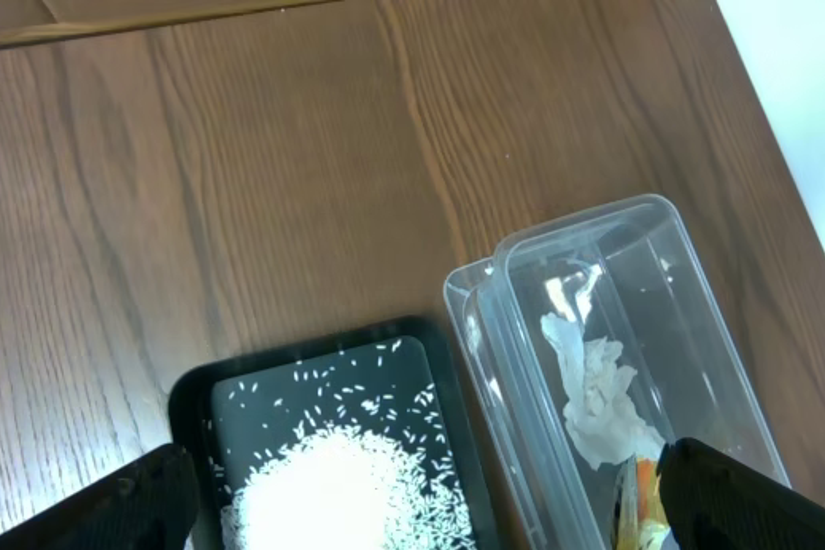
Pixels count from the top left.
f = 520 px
The side-to-side move that centers the gripper on the black tray seen at (218,436) is 6 in to the left.
Projected onto the approach axis, the distance from the fingertips to the black tray seen at (218,436) comes to 8 in.
